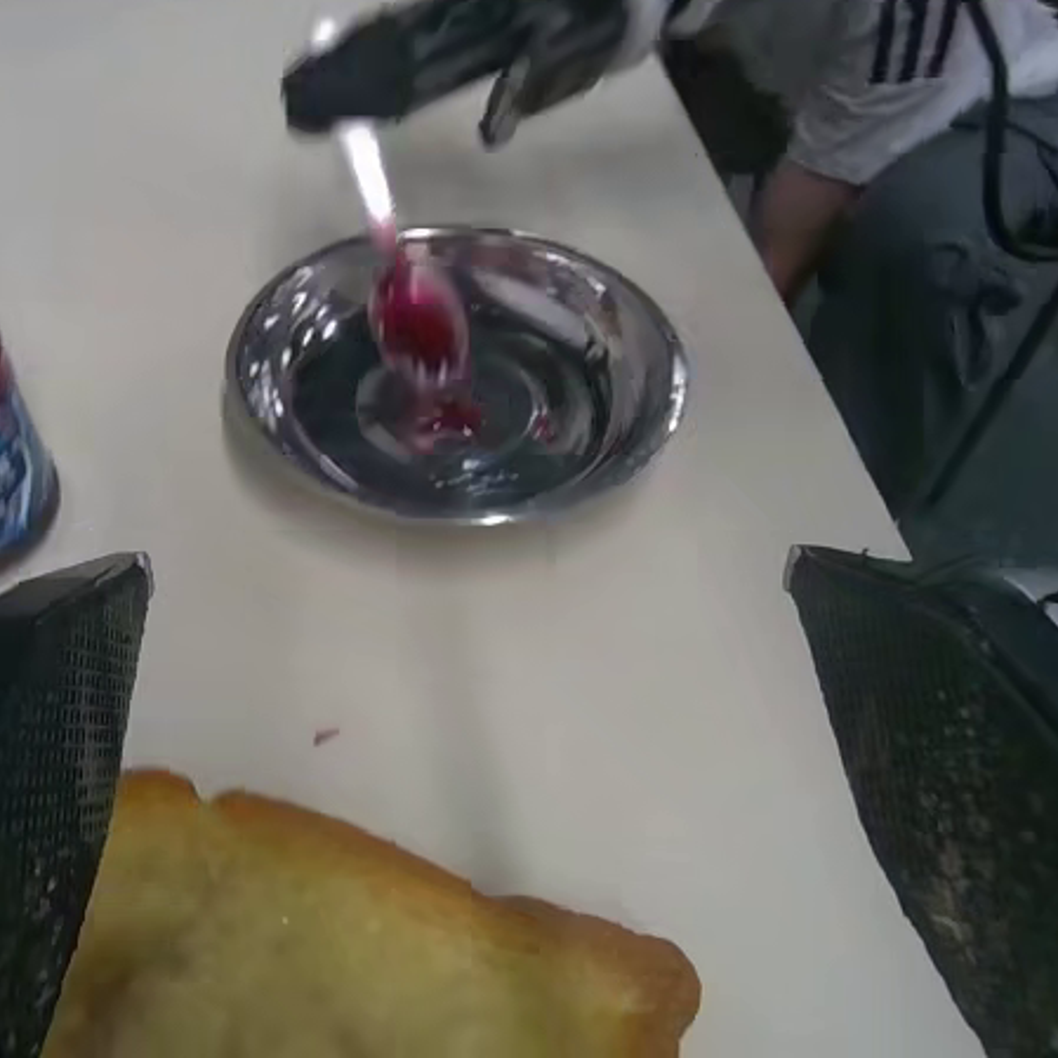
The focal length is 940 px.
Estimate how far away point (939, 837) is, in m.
0.07
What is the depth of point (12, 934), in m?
0.07
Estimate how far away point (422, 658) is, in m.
0.24
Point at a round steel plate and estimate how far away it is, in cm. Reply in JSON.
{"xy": [580, 375], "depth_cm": 30.7}
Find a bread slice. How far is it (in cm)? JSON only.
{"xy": [262, 929], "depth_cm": 18.3}
